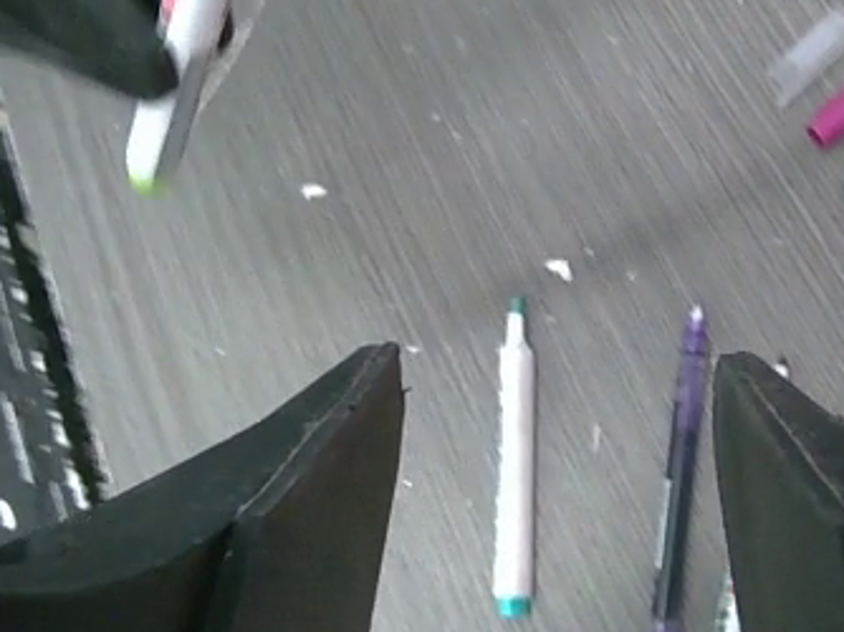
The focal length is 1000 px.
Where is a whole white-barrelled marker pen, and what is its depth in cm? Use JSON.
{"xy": [514, 504], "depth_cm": 34.6}
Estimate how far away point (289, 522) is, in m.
0.092
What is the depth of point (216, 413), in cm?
37.9
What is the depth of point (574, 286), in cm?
37.5
